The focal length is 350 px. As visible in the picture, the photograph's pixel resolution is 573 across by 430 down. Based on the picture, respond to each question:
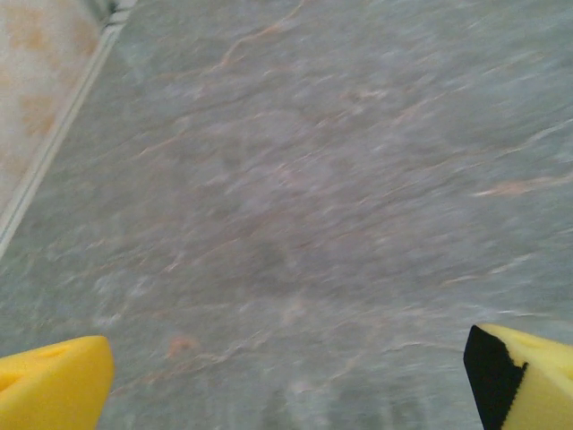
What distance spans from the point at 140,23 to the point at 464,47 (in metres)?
0.36

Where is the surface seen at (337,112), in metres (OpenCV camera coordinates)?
(0.046, -0.086, 0.293)

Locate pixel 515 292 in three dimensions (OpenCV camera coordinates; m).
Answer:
(0.136, 0.045, 0.203)

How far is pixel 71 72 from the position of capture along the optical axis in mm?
455

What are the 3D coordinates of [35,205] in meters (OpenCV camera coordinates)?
(-0.215, -0.009, 0.304)

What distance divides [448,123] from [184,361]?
253 millimetres

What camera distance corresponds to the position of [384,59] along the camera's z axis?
0.31 m

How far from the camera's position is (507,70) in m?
0.28

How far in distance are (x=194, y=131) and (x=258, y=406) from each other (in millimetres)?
225

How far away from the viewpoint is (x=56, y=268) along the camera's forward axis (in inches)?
10.57

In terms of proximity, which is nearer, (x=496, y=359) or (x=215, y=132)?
(x=496, y=359)

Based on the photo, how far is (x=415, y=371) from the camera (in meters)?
0.19

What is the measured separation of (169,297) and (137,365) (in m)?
0.05

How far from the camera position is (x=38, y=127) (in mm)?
411

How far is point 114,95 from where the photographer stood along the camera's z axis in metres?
0.36

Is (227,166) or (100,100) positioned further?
(100,100)

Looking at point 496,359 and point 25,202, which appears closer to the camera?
point 496,359

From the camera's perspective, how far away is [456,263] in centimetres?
21.7

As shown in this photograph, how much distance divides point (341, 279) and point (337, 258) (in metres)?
0.01

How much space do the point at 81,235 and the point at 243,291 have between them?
0.483 ft

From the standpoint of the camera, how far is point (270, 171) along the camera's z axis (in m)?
0.28

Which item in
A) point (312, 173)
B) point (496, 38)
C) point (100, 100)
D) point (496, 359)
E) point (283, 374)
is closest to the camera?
point (496, 359)

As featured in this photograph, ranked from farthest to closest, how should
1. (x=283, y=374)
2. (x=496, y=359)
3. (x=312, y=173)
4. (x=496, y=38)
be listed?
(x=496, y=38) > (x=312, y=173) > (x=283, y=374) > (x=496, y=359)
